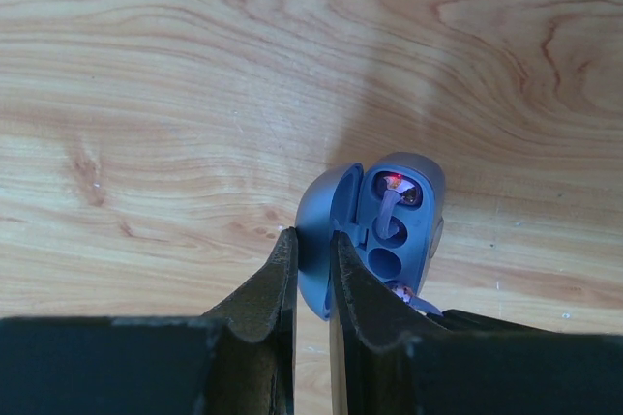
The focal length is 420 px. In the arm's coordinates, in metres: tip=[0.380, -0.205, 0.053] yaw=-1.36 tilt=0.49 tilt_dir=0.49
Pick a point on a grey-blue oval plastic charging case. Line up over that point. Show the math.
Grey-blue oval plastic charging case: at (339, 207)
Where the gripper would land: (329, 195)
Error right in the image ≈ 0.008 m
Error up in the image ≈ 0.016 m, ignoring height (the point only appears below the landing spot because of the viewpoint)
Image right, in the arm's axes = (cos(yaw), sin(yaw)) = (cos(-1.36), sin(-1.36)) = (0.209, -0.978)
Image up, in the arm's axes = (-sin(yaw), cos(yaw)) = (0.978, 0.209)
Move = error right * image right + error up * image up = 0.008 * (0.209, -0.978) + 0.016 * (0.978, 0.209) = (0.017, -0.004) m
Goal = tip + move = (0.380, -0.205) + (0.017, -0.004) = (0.397, -0.209) m
Distance to move = sqrt(0.017^2 + (-0.004)^2) = 0.017 m
Lined up before the move (within 0.02 m)? 0.017 < 0.02, so yes
